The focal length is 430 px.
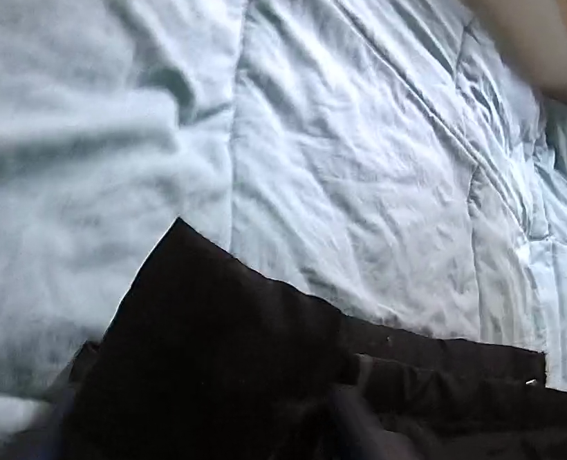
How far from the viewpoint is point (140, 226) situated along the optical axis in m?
0.19

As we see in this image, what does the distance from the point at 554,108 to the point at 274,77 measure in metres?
0.87

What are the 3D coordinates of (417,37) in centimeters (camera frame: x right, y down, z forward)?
(17.8, -24.7, 49.5)

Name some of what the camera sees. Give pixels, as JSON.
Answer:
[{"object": "large black padded jacket", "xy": [218, 357]}]

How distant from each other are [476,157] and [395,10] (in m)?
0.23

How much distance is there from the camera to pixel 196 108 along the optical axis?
0.23 metres

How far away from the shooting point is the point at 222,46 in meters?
0.26

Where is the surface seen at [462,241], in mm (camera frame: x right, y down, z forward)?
(212, 9, 474)

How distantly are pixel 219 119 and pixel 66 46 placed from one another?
0.322 ft

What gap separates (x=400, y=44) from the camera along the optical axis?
17.95 inches

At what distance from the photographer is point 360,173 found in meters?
0.34

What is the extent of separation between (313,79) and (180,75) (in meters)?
0.13

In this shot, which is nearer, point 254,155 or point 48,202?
point 48,202

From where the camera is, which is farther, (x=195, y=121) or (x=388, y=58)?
(x=388, y=58)

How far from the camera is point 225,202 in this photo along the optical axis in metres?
0.23

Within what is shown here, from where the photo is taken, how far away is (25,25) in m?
0.16

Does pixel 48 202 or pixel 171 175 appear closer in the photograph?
pixel 48 202

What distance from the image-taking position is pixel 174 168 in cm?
21.1
